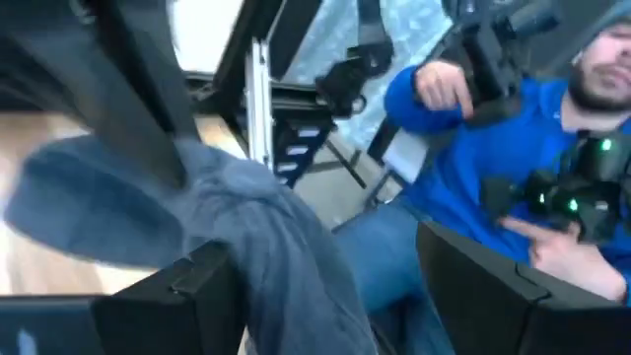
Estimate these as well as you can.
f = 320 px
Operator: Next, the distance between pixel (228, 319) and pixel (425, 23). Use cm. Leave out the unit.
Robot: 224.8
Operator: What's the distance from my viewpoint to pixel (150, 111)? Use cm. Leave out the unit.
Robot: 10.9
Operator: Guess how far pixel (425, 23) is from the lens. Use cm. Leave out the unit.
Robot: 196.5
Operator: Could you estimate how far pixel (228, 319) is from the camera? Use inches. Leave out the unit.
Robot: 3.0
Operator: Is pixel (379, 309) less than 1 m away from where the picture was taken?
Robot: yes
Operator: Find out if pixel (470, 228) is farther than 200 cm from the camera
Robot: no
